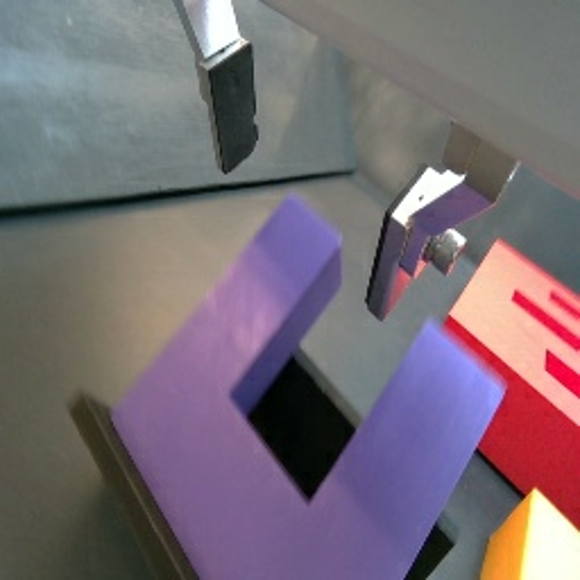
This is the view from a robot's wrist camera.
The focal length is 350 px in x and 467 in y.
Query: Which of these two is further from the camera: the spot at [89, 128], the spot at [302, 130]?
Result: spot at [302, 130]
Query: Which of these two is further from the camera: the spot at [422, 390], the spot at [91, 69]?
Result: spot at [91, 69]
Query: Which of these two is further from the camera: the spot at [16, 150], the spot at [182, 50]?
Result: spot at [182, 50]
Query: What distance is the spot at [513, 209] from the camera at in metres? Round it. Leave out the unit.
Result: 0.46
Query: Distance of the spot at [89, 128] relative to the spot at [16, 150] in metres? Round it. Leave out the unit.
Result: 0.05
